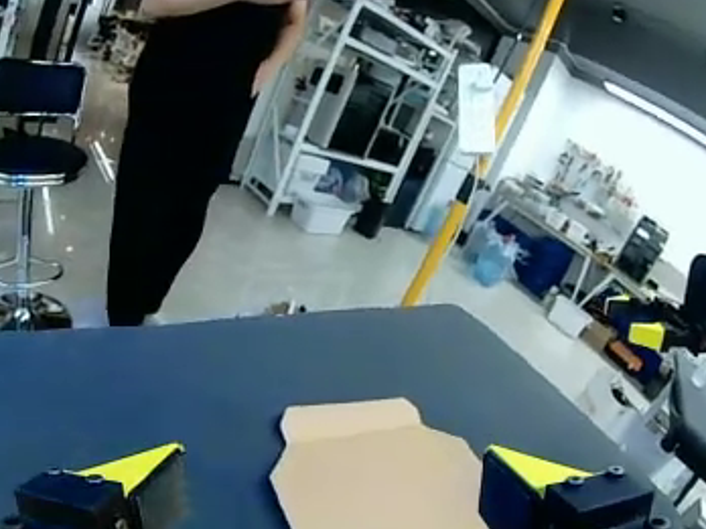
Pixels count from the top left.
Q: how far away is the point at (x=678, y=367) from the camera in this shot
In m, please.
A: 1.500
Q: how far away is the point at (x=443, y=436) from the camera in this shot
In m, please.
A: 0.484
Q: how far away is the point at (x=98, y=384) from the camera in this shot
In m, please.
A: 0.340
Q: how far away is the point at (x=475, y=333) from the camera in this shot
In m, please.
A: 0.806
Q: how far away is the point at (x=57, y=345) from the camera in this shot
In m, please.
A: 0.352
